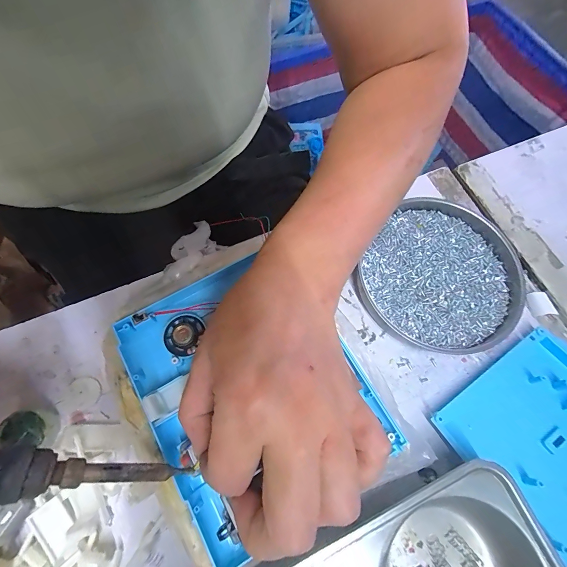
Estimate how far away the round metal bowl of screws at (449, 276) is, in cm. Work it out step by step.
Edge pixels: (376, 235), (515, 328)
True size: about 14.5 cm
Apparent size = sqrt((515 - 376)^2 + (328 - 235)^2) = 167 px
Focal length: about 310 px
Distance = focal length * true size / apparent size = 310 * 14.5 / 167 = 26.9 cm
